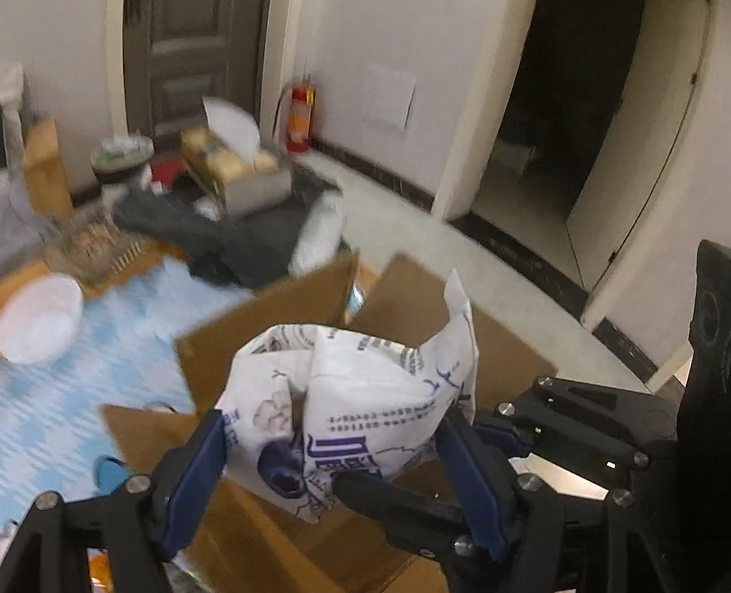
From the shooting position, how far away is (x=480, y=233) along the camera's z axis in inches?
65.21

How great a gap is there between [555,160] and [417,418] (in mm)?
3101

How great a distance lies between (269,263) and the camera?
1.289ft

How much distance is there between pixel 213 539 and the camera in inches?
4.36

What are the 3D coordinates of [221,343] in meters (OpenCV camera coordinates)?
(-0.074, 0.024, 0.168)

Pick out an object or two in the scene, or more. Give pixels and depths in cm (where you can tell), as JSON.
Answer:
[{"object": "fire extinguisher", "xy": [301, 116], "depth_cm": 179.4}, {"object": "open cardboard box", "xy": [257, 313], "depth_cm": 18.0}, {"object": "door", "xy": [199, 33]}, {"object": "blue cartoon cloth", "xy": [50, 391], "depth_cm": 25.6}, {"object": "white snack bag", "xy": [364, 391]}, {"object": "white bowl", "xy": [36, 320], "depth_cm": 29.8}]

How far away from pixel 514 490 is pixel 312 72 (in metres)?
2.191

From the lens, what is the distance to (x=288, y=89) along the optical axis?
176.6cm

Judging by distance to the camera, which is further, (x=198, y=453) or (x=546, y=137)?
(x=546, y=137)

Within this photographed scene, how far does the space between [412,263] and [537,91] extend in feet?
9.391

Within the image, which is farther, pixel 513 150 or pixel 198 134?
pixel 513 150

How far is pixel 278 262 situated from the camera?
0.400m

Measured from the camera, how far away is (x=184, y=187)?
0.440 metres

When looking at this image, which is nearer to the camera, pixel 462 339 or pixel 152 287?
pixel 462 339

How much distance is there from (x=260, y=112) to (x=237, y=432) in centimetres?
234.1

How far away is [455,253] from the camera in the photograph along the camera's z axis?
1484mm

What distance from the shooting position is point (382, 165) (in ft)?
5.787

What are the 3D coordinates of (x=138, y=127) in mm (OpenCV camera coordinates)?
(-1198, -957, 1428)
